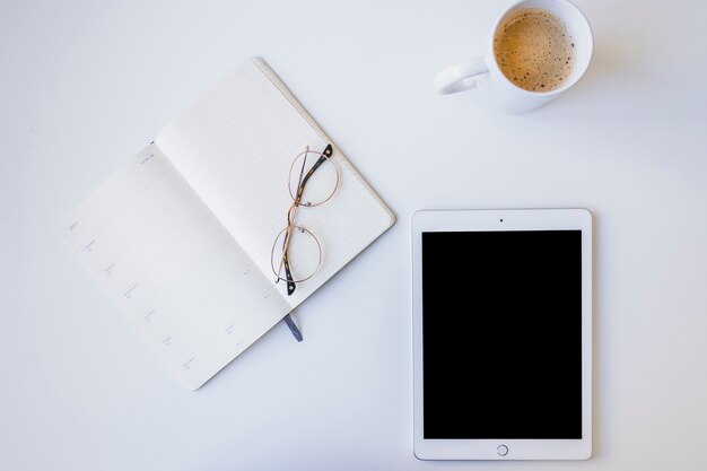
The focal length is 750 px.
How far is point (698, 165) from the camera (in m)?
0.724
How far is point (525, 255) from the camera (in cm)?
71.4
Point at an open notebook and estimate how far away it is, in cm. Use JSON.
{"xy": [217, 224], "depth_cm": 72.8}
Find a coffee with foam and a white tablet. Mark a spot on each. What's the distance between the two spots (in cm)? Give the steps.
Coffee with foam: at (534, 50), depth ~ 66.0 cm
White tablet: at (503, 333), depth ~ 71.5 cm
Offset in the image plane ~ 25.8 cm
Depth offset = 71.5 - 66.0 = 5.5 cm
Distance = sqrt(offset in the image plane**2 + depth offset**2) = sqrt(25.8**2 + 5.5**2) = 26.4 cm
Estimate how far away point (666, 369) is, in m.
0.727
